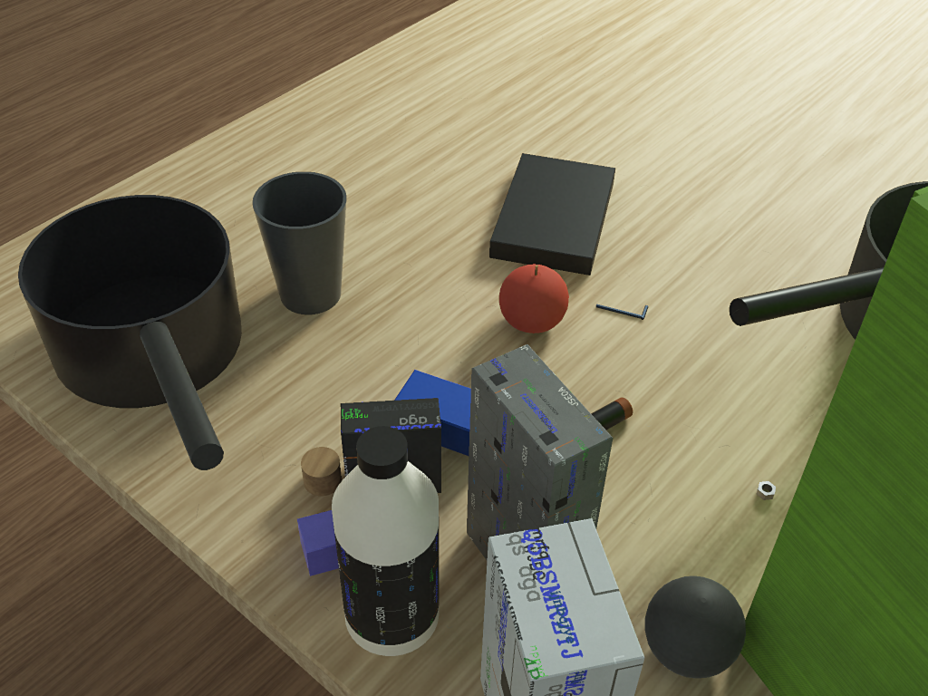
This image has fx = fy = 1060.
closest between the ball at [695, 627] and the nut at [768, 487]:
The ball.
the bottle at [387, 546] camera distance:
63.8 centimeters.
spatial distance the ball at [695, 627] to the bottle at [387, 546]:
20.9 centimeters.
